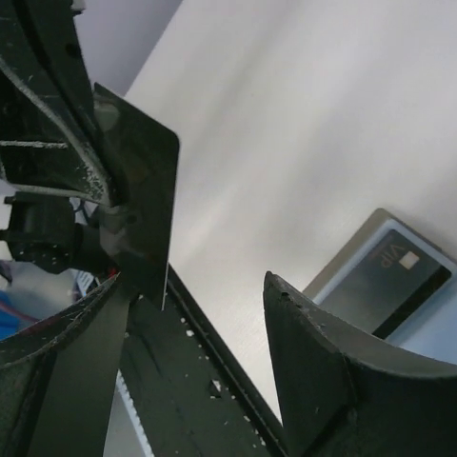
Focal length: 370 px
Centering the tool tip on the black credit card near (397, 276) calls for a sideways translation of 143 millimeters right.
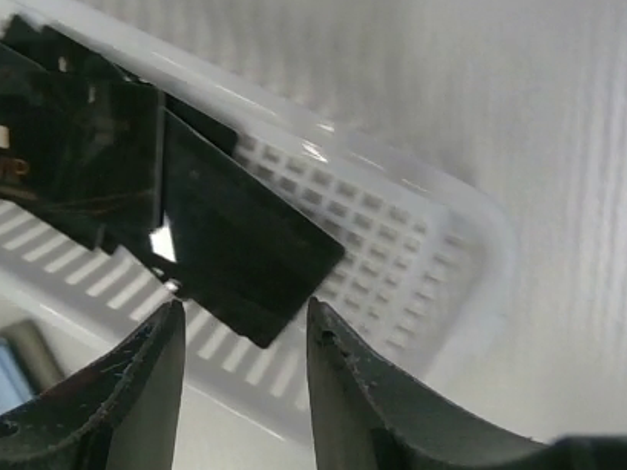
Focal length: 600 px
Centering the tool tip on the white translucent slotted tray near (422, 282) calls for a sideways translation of 60 millimeters right.
